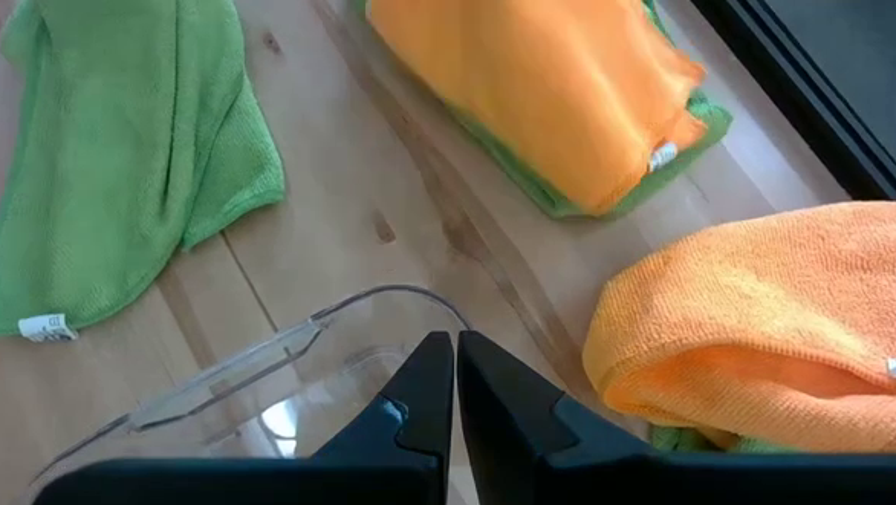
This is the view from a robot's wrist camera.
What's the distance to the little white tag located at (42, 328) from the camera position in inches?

approximately 10.0 inches

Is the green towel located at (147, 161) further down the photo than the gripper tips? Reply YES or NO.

NO

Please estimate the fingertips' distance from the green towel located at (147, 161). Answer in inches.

approximately 9.5 inches

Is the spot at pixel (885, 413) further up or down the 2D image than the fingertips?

down

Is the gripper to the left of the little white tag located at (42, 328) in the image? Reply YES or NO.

NO

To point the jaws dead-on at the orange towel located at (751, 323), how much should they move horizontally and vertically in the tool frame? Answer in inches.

right by 5.3 inches; down by 1.6 inches

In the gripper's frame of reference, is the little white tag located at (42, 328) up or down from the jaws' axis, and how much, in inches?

down by 2.3 inches

